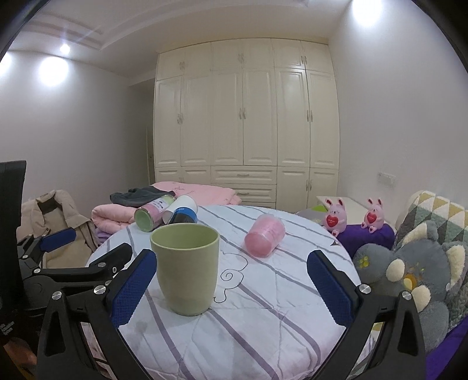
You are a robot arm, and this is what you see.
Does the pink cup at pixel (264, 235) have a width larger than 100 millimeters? no
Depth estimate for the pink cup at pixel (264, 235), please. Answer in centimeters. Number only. 30.7
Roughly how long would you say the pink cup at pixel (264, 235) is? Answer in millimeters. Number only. 89
